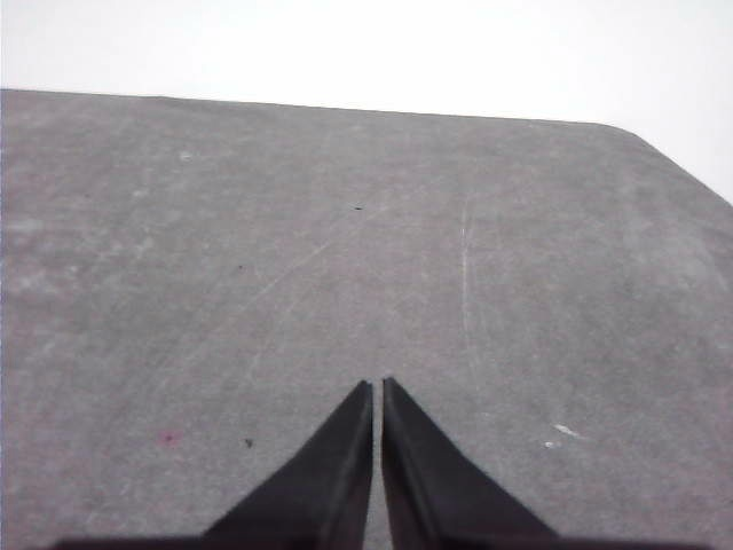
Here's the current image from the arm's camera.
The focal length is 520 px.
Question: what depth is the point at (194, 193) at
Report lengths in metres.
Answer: 0.452 metres

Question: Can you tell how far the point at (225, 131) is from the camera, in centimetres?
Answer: 58.4 centimetres

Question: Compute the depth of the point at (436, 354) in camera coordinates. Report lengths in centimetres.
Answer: 30.5 centimetres

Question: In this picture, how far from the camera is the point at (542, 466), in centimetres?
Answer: 24.6 centimetres

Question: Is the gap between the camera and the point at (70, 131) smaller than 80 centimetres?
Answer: Yes

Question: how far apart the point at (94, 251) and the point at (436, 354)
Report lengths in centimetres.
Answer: 25.0 centimetres

